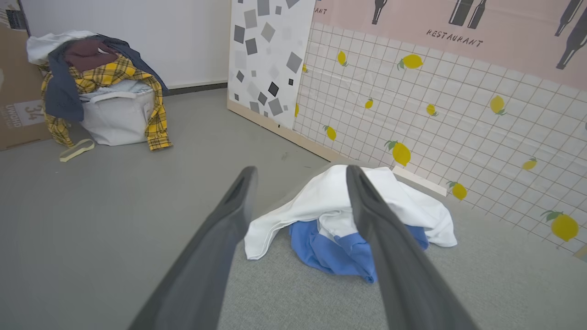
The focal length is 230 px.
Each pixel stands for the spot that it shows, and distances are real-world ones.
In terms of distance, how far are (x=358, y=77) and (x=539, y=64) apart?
21.82 inches

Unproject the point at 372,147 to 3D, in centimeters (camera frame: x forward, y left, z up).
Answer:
(101.2, -35.4, 4.2)

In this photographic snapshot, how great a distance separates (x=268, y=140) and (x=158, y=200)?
0.641 metres

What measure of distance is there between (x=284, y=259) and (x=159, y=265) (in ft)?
1.722

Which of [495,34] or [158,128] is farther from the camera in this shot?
[158,128]

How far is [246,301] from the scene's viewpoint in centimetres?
23.0

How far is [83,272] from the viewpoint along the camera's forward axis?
55.8cm

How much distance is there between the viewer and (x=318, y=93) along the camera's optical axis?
107.7 cm

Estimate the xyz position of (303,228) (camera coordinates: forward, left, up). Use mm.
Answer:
(291, -14, -93)

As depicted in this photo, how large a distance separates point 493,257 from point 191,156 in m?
1.070

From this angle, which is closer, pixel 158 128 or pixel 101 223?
pixel 101 223

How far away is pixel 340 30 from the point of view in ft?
3.021

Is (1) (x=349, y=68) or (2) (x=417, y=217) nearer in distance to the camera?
(2) (x=417, y=217)

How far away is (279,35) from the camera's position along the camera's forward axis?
3.583 feet

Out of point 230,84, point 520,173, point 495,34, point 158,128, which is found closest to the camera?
point 495,34

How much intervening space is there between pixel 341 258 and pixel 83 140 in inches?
50.07

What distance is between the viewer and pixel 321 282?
0.258 m

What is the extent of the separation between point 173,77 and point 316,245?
5.648 feet

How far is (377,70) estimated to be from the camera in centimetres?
89.2

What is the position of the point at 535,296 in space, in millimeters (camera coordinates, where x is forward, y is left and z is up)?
(273, -318, -184)

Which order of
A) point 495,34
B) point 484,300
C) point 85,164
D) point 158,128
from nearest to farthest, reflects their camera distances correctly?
1. point 484,300
2. point 495,34
3. point 85,164
4. point 158,128

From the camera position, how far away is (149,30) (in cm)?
134.1

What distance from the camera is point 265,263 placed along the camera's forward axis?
270mm
